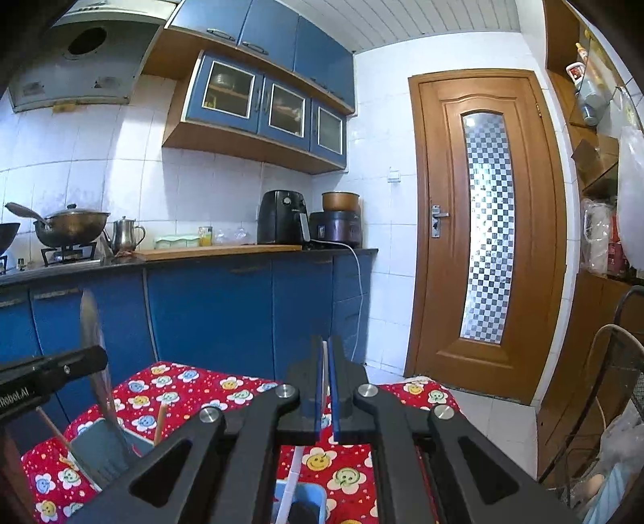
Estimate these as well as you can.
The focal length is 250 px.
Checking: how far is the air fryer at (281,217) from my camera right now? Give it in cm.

115.1

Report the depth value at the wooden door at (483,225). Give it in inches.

42.1

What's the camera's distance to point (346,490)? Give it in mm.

183

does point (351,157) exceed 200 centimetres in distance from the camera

no

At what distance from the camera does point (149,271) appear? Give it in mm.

554

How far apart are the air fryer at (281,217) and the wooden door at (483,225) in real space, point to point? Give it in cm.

103.8

